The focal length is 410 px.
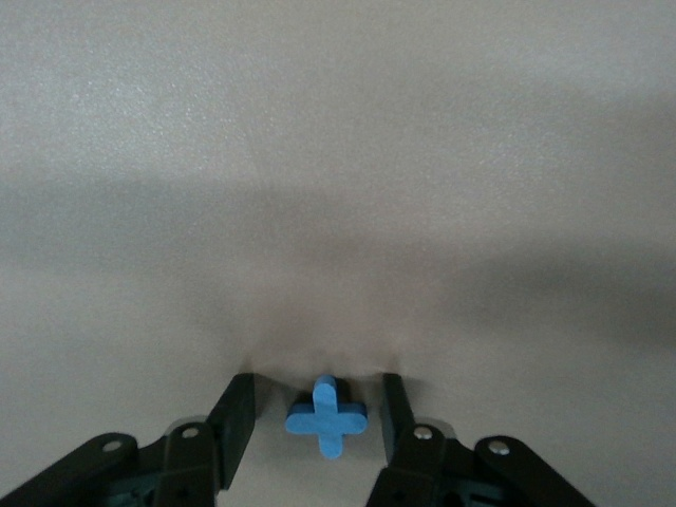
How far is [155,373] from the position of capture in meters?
0.154

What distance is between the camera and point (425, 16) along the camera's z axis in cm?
13.3

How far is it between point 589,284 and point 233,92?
14.2 centimetres

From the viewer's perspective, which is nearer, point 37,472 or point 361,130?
point 361,130

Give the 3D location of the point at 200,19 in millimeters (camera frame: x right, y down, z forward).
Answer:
(-47, -79, 135)

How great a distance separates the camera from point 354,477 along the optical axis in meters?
0.159

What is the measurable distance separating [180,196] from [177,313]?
0.043 metres

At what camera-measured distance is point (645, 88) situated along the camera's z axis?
0.444 feet

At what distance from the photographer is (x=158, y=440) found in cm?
12.0

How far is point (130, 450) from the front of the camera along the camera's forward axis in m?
0.107

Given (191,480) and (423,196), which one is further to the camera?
(423,196)

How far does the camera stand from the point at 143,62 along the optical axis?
138mm

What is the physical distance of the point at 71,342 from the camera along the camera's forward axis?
153 mm

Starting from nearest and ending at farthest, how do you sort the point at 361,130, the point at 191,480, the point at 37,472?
the point at 191,480, the point at 361,130, the point at 37,472

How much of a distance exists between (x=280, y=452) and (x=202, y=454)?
61 mm

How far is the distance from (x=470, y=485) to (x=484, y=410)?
5.5 cm

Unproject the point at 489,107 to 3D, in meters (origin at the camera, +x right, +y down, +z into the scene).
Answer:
(0.050, -0.051, 0.137)
